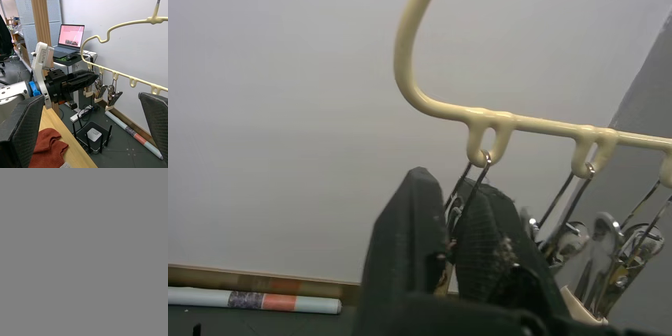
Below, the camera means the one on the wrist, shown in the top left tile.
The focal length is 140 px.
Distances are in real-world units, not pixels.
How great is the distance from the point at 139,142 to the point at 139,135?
0.183 feet

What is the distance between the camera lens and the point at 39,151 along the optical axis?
36.0 cm

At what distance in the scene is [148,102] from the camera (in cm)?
9.6

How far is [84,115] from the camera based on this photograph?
4.567 feet

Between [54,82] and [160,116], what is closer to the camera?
[160,116]

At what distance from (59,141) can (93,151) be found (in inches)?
29.96

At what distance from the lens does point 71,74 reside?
11.27 inches

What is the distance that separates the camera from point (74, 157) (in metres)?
0.362

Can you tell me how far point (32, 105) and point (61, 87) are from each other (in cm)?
16.0

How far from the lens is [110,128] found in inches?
40.47

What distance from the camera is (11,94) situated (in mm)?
211

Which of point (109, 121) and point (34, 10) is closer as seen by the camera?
point (34, 10)

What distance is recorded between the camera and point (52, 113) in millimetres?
506

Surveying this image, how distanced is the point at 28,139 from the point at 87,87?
0.219 meters

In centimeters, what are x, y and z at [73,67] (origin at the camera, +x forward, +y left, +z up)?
(117.0, 8.9, 13.9)

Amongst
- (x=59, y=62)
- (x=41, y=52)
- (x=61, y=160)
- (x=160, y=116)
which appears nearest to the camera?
(x=160, y=116)

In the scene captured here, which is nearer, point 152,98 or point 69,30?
point 152,98

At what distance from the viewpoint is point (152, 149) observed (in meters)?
1.044

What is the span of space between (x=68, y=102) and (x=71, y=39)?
112.5 centimetres

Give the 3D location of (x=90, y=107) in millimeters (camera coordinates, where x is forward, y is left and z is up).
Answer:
(1446, -71, -253)

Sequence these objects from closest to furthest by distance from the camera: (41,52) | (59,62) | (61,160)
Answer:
(41,52) → (61,160) → (59,62)

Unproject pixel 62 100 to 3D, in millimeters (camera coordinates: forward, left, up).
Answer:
(251, 40, -30)

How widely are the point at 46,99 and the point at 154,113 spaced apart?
17.8cm
